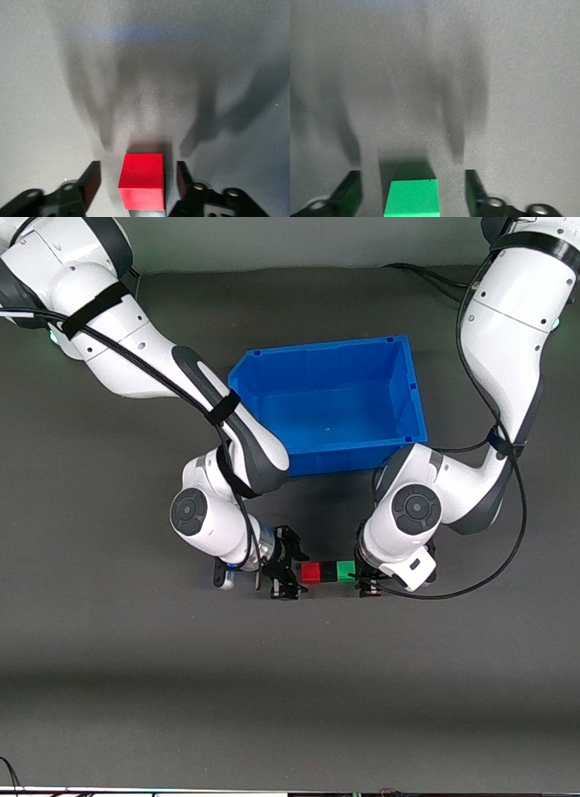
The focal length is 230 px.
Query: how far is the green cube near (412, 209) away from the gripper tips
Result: about 2.1 cm
